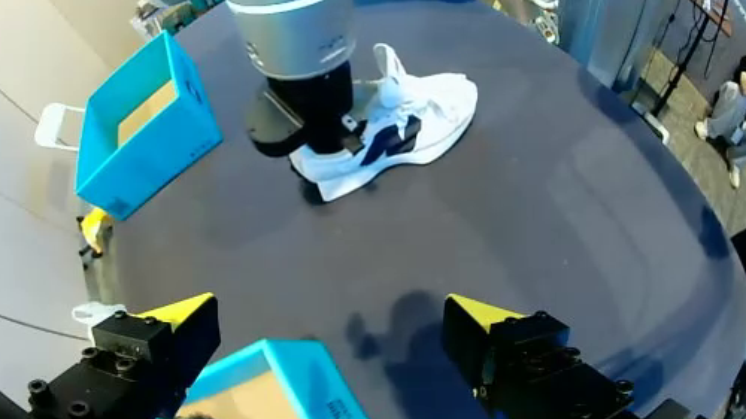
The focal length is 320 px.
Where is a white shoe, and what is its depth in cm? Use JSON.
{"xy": [417, 117], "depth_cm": 40.5}
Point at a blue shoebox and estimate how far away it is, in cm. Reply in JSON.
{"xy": [151, 127], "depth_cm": 47.7}
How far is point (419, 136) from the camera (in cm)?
41.7
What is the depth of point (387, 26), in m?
0.61
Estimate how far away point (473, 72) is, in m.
0.49
